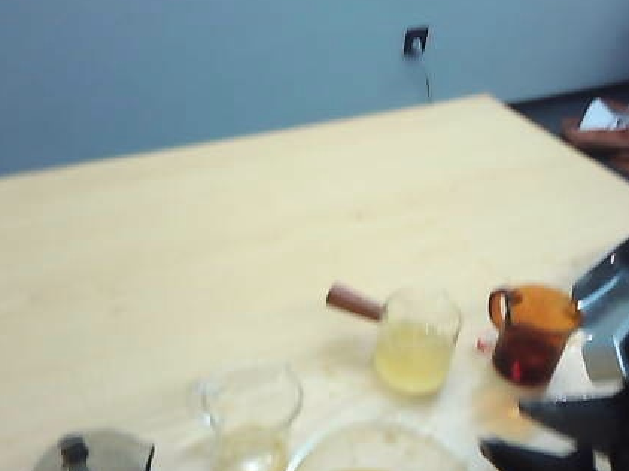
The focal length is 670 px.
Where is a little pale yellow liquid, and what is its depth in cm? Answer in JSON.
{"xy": [410, 358], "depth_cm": 50.1}
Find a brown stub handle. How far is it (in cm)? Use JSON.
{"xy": [342, 297], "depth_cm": 52.2}
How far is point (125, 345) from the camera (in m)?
0.516
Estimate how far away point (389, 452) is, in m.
0.234
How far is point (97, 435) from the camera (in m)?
0.382
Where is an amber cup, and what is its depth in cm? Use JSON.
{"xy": [534, 316], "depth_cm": 51.5}
